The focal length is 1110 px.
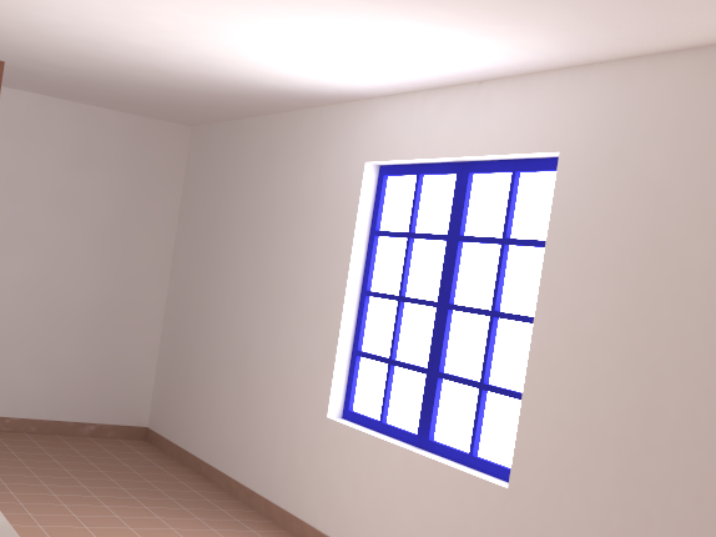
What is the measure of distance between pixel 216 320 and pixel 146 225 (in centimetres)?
130

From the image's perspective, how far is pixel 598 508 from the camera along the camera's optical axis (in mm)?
4129

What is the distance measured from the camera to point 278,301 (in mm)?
6913

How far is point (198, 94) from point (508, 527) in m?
3.65

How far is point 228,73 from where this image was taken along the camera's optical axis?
6083 millimetres

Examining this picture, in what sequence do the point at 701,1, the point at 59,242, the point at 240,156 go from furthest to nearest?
the point at 59,242 > the point at 240,156 > the point at 701,1

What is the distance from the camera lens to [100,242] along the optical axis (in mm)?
8515

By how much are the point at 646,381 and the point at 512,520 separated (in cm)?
95

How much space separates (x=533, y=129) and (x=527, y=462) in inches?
56.7

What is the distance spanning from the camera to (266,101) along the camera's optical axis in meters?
6.90

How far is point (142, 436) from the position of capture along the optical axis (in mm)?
8745

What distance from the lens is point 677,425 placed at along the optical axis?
384 cm

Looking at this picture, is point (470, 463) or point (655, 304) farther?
point (470, 463)

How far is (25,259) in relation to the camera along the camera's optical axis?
8.26 meters

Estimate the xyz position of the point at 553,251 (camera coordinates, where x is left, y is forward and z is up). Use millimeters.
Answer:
(-812, 4588, 69)

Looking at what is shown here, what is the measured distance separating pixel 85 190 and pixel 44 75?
4.45 ft

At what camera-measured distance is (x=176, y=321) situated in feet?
27.9

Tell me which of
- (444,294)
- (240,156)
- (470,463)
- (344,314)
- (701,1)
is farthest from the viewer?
(240,156)

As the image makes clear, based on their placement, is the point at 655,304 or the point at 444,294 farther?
the point at 444,294

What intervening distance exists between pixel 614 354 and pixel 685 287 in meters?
0.42

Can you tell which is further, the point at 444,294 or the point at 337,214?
the point at 337,214

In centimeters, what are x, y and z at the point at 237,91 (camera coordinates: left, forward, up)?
(72, 669, 106)

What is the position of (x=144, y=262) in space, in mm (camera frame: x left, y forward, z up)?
(1670, 8685, 42)
